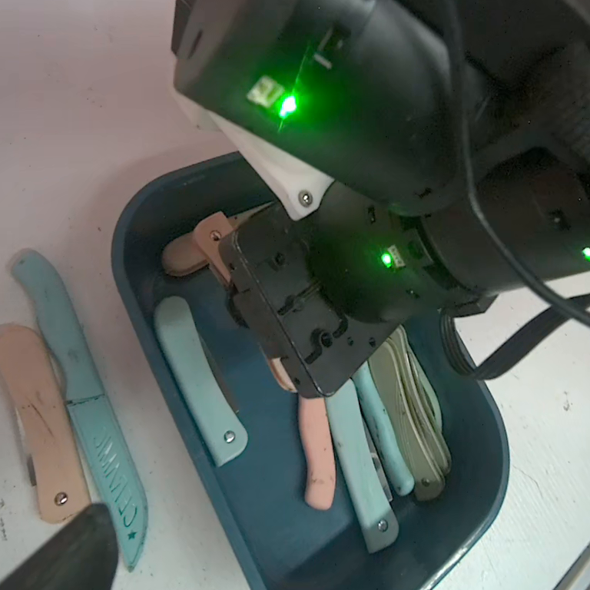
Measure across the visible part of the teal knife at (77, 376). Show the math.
Physical size ≈ 16.3 cm
Edges: (28, 250), (143, 547)
Size in the image = √((143 − 28)² + (547 − 250)²) = 318 px
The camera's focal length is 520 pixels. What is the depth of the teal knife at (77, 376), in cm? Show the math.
Depth = focal length × physical size ÷ size in the image = 520 × 16.3 ÷ 318 = 26.7 cm
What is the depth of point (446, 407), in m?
0.344
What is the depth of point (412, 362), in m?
0.345
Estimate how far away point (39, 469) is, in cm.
25.4
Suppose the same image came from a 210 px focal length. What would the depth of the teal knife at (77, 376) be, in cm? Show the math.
Depth = focal length × physical size ÷ size in the image = 210 × 16.3 ÷ 318 = 10.8 cm
